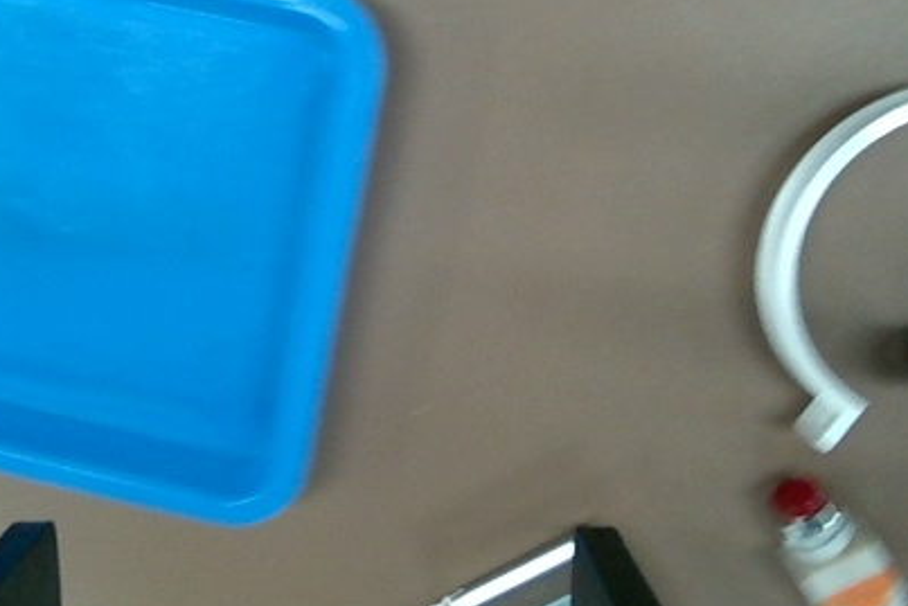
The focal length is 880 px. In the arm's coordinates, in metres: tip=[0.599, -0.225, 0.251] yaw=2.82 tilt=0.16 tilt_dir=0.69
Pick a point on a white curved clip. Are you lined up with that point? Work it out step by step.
White curved clip: at (837, 408)
Spot straight below the gripper: (395, 250)
Error right in the picture ≈ 0.202 m
Error up in the picture ≈ -0.070 m
Picture right, in the arm's axes = (cos(yaw), sin(yaw)) = (cos(2.82), sin(2.82)) = (-0.949, 0.316)
Picture up, in the arm's axes = (-sin(yaw), cos(yaw)) = (-0.316, -0.949)
Move = error right × picture right + error up × picture up = 0.202 × (-0.949, 0.316) + (-0.070) × (-0.316, -0.949) = (-0.170, 0.130) m
New position = tip + move = (0.599, -0.225) + (-0.170, 0.130) = (0.429, -0.095) m
Length of the move = √((-0.170)² + 0.130²) = 0.214 m
Lined up (within 0.02 m)? 0.214 ≥ 0.02, so no
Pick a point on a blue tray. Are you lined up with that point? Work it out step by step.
Blue tray: at (10, 188)
Spot straight below the gripper: (395, 250)
Error right in the picture ≈ -0.189 m
Error up in the picture ≈ 0.032 m
Picture right, in the arm's axes = (cos(yaw), sin(yaw)) = (cos(2.82), sin(2.82)) = (-0.949, 0.316)
Picture up, in the arm's axes = (-sin(yaw), cos(yaw)) = (-0.316, -0.949)
Move = error right × picture right + error up × picture up = -0.189 × (-0.949, 0.316) + 0.032 × (-0.316, -0.949) = (0.169, -0.090) m
New position = tip + move = (0.599, -0.225) + (0.169, -0.090) = (0.768, -0.315) m
Length of the move = √(0.169² + (-0.090)²) = 0.191 m
Lined up (within 0.02 m)? 0.191 ≥ 0.02, so no
